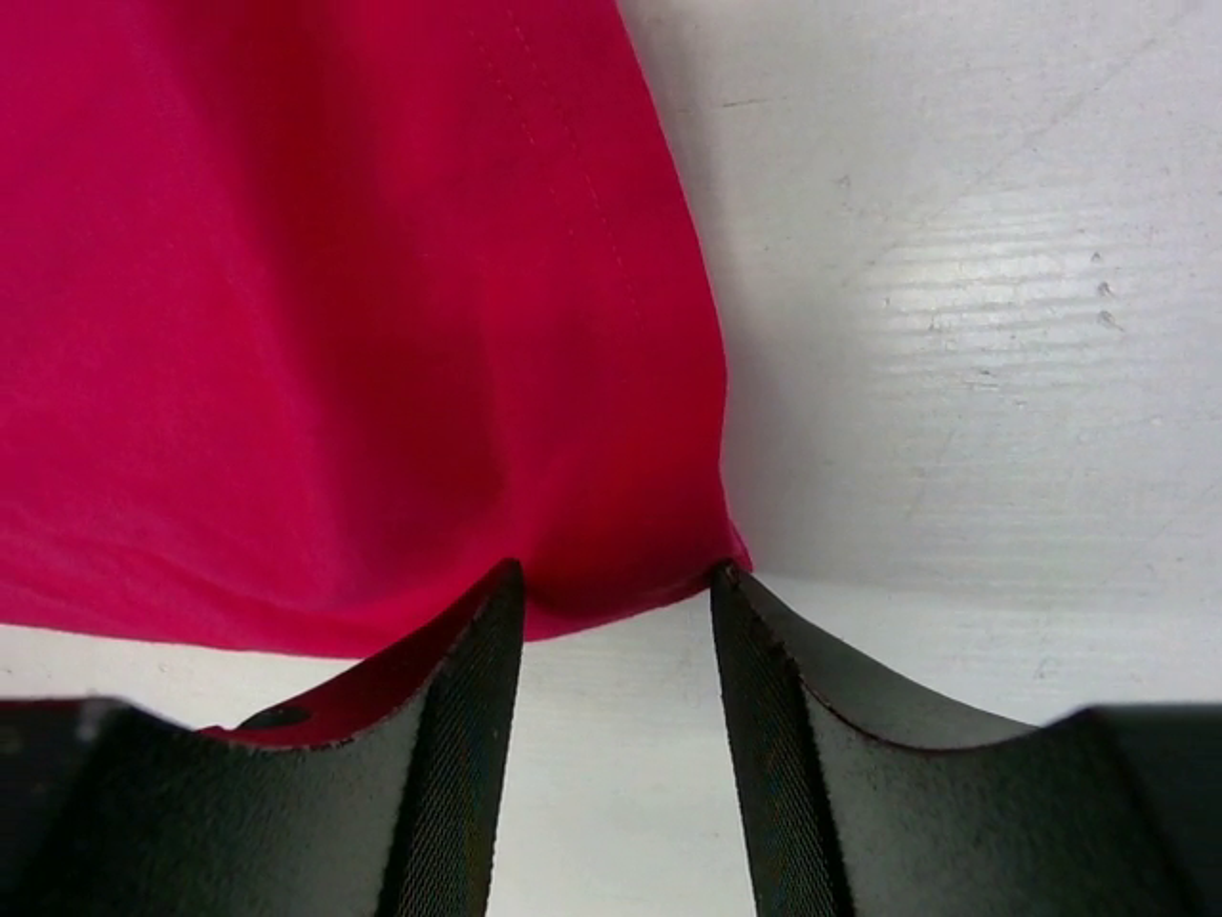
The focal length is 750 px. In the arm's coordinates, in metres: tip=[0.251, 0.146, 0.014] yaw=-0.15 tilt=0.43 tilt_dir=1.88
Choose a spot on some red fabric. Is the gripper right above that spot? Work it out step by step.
Red fabric: pixel (358, 323)
Going straight down, the gripper lands at: (619, 560)
Gap right in the picture: about -0.048 m
Gap up in the picture: about 0.045 m
Picture right, in the arm's axes = (cos(yaw), sin(yaw)) = (cos(-0.15), sin(-0.15)) = (0.989, -0.149)
Picture up, in the arm's axes = (-sin(yaw), cos(yaw)) = (0.149, 0.989)
Move = gap right * picture right + gap up * picture up = -0.048 * (0.989, -0.149) + 0.045 * (0.149, 0.989) = (-0.041, 0.052) m
Target = tip + move = (0.251, 0.146) + (-0.041, 0.052) = (0.210, 0.198) m
Length of the move = sqrt((-0.041)^2 + 0.052^2) = 0.066 m
Lined up (within 0.02 m)? 0.066 >= 0.02, so no
